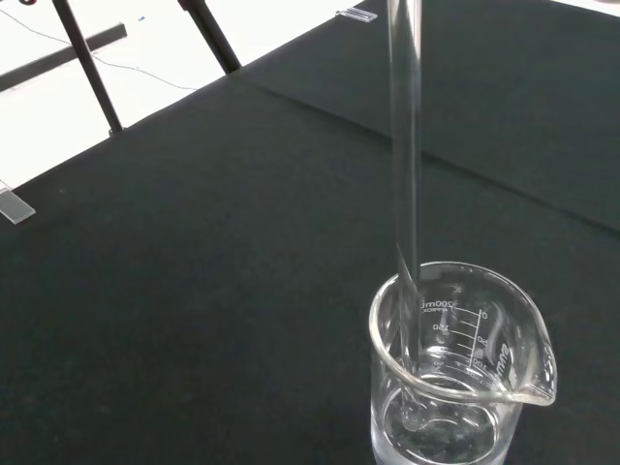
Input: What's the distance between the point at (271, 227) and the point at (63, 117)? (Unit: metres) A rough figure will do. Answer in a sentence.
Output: distance from the point at (271, 227) to the point at (63, 117) is roughly 1.84 m
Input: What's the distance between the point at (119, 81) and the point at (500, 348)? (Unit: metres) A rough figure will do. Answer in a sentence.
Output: distance from the point at (119, 81) to the point at (500, 348) is roughly 2.12 m
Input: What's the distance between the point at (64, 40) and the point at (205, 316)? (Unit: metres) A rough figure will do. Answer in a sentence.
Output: distance from the point at (64, 40) to the point at (205, 316) is roughly 2.27 m
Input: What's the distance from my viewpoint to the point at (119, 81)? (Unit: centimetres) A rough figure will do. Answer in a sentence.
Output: Seen from the camera, the point at (119, 81) lies at a depth of 215 cm.
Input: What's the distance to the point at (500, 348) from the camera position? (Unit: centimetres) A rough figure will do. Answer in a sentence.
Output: The range from the camera to the point at (500, 348) is 27 cm.
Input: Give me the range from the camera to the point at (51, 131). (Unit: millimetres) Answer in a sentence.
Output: From the viewpoint of this photo, the point at (51, 131) is 1976 mm away.
